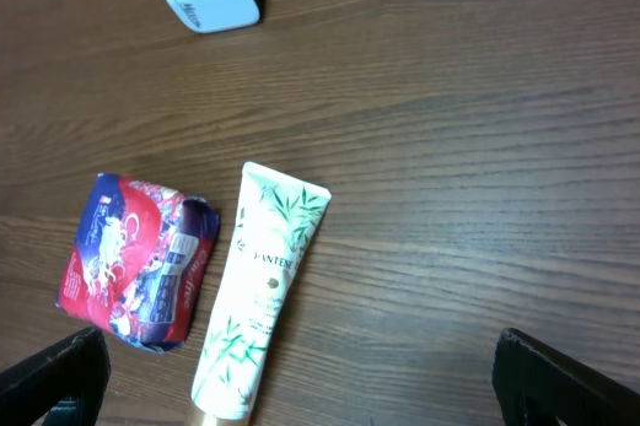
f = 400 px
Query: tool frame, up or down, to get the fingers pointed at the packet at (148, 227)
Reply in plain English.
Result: To aim directly at the packet at (148, 227), the end effector must shift, in its own frame, down.
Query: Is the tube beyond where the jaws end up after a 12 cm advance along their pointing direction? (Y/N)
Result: Y
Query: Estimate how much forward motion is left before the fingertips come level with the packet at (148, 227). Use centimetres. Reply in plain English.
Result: Along the gripper's pointing direction, the packet lies ahead of the fingertips by 21.5 cm.
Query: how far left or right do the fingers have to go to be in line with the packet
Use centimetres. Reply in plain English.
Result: The off-center distance of the packet from the gripper centerline is 12.5 cm left.
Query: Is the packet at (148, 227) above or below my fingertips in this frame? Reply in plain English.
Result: In the frame, the packet at (148, 227) is above the fingertips.
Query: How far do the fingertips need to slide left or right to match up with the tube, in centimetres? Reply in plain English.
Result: Centering the tool tip on the tube calls for a sideways translation of 1.4 cm left.
